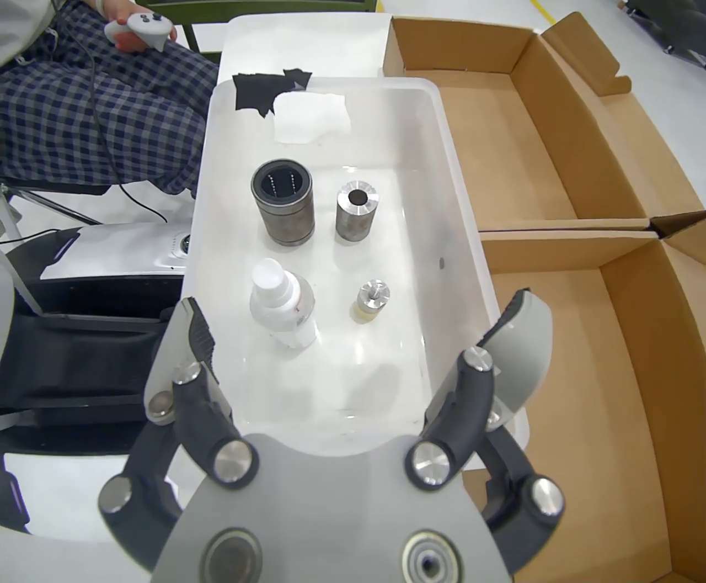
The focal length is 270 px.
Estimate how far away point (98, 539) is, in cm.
36.6
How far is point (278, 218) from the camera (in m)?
0.23
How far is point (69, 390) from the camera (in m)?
0.46
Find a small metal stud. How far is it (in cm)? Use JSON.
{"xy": [372, 298], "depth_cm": 21.7}
